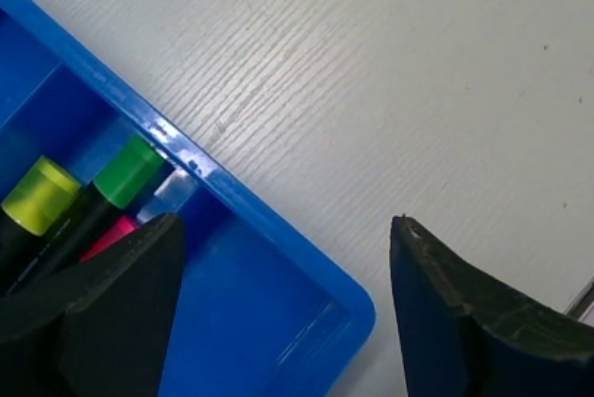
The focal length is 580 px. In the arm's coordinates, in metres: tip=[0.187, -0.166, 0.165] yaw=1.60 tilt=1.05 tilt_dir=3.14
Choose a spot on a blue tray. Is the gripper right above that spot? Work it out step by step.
Blue tray: at (272, 320)
Where the gripper would land: (283, 238)
Error right in the image ≈ -0.004 m
Error up in the image ≈ -0.039 m
Image right, in the arm's axes = (cos(yaw), sin(yaw)) = (cos(1.60), sin(1.60)) = (-0.029, 1.000)
Image up, in the arm's axes = (-sin(yaw), cos(yaw)) = (-1.000, -0.029)
Move = error right * image right + error up * image up = -0.004 * (-0.029, 1.000) + (-0.039) * (-1.000, -0.029) = (0.039, -0.003) m
Goal = tip + move = (0.187, -0.166) + (0.039, -0.003) = (0.226, -0.169) m
Distance to move = sqrt(0.039^2 + (-0.003)^2) = 0.039 m
Lined up (within 0.02 m)? 0.039 >= 0.02, so no
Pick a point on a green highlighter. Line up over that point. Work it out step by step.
Green highlighter: at (103, 201)
Where the gripper would land: (283, 238)
Error right in the image ≈ -0.088 m
Error up in the image ≈ 0.020 m
Image right, in the arm's axes = (cos(yaw), sin(yaw)) = (cos(1.60), sin(1.60)) = (-0.029, 1.000)
Image up, in the arm's axes = (-sin(yaw), cos(yaw)) = (-1.000, -0.029)
Move = error right * image right + error up * image up = -0.088 * (-0.029, 1.000) + 0.020 * (-1.000, -0.029) = (-0.017, -0.089) m
Goal = tip + move = (0.187, -0.166) + (-0.017, -0.089) = (0.170, -0.255) m
Distance to move = sqrt((-0.017)^2 + (-0.089)^2) = 0.091 m
Already lined up (within 0.02 m)? 0.091 >= 0.02, so no
